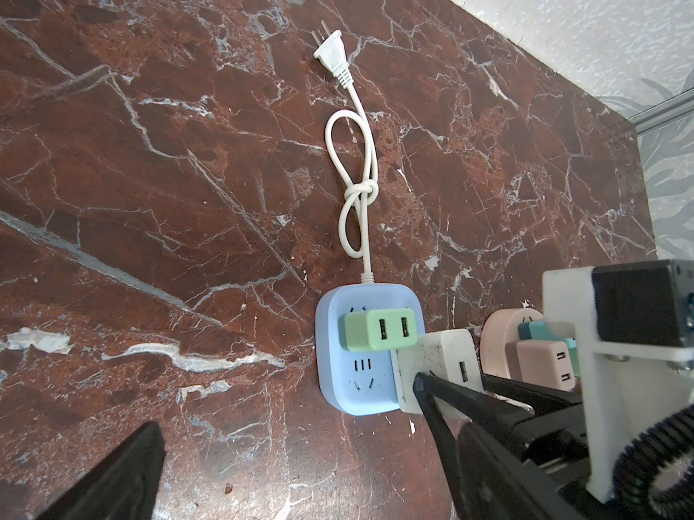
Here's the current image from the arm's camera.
### Determine whether the pale green plug at (377, 329) is within 89 millimetres of the end-effector fingertips.
No

